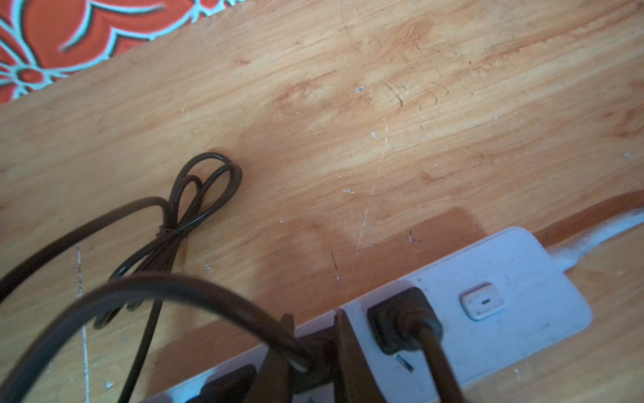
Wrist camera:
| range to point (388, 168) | 15 centimeters |
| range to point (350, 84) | 18 centimeters |
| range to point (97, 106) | 21 centimeters |
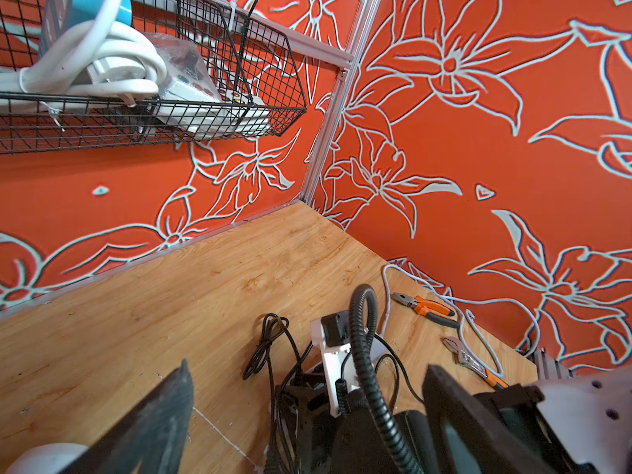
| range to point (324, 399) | 28 centimeters |
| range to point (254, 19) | 39 centimeters |
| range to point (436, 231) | 73 centimeters |
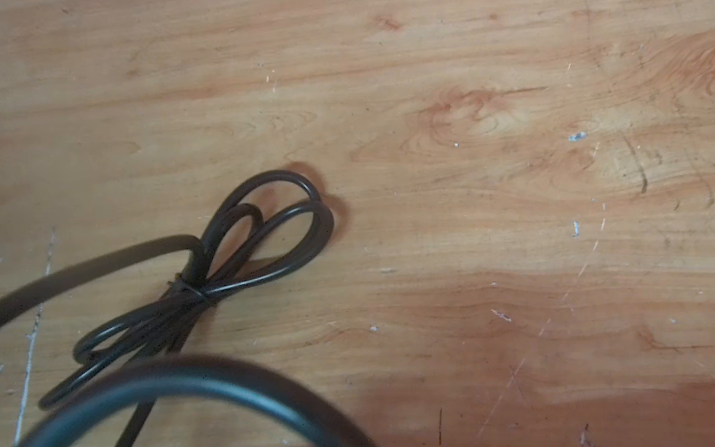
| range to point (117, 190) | 24 centimeters |
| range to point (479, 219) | 17 centimeters |
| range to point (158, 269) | 21 centimeters |
